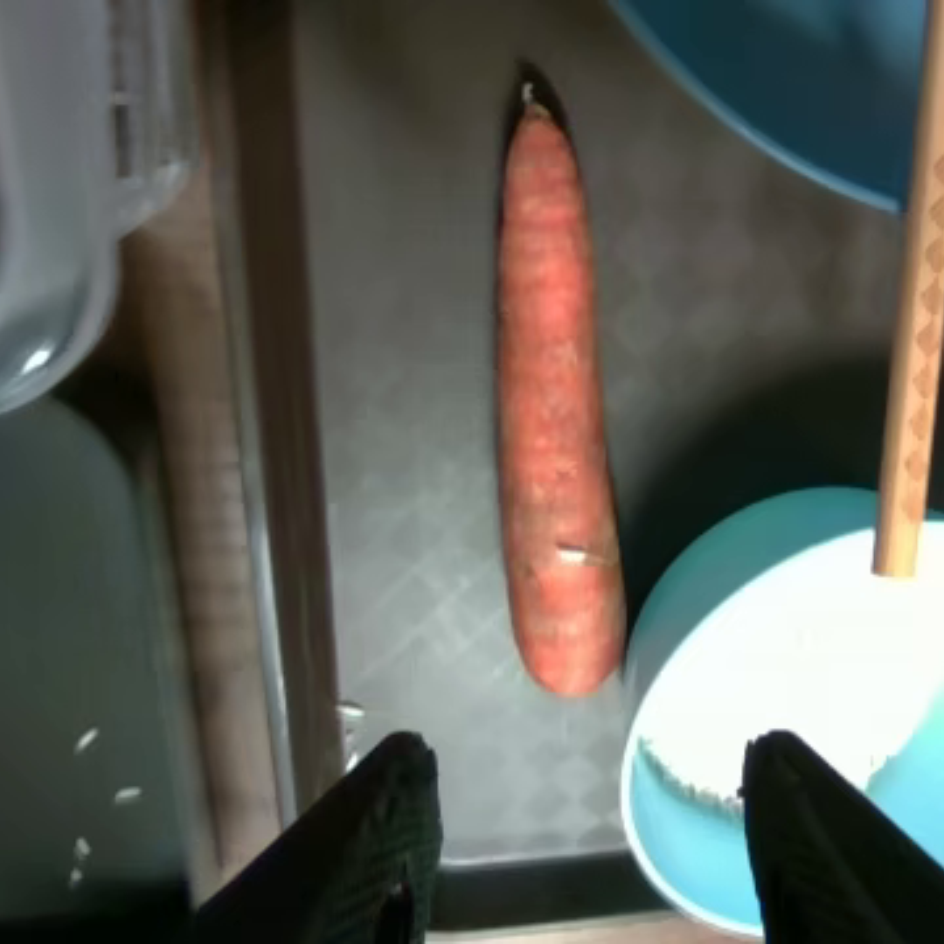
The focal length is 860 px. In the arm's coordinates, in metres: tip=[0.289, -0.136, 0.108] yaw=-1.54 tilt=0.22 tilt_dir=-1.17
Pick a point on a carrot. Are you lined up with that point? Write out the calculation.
Carrot: pixel (551, 457)
Where the gripper would land: (481, 438)
Offset right in the picture ≈ 0.013 m
Offset up in the picture ≈ 0.004 m
Picture right, in the arm's axes = (cos(yaw), sin(yaw)) = (cos(-1.54), sin(-1.54)) = (0.031, -1.000)
Picture up, in the arm's axes = (-sin(yaw), cos(yaw)) = (1.000, 0.031)
Move = offset right × picture right + offset up × picture up = 0.013 × (0.031, -1.000) + 0.004 × (1.000, 0.031) = (0.004, -0.013) m
Goal = tip + move = (0.289, -0.136) + (0.004, -0.013) = (0.293, -0.149) m
Length of the move = √(0.004² + (-0.013)²) = 0.014 m
Lined up (within 0.02 m)? 0.014 < 0.02, so yes
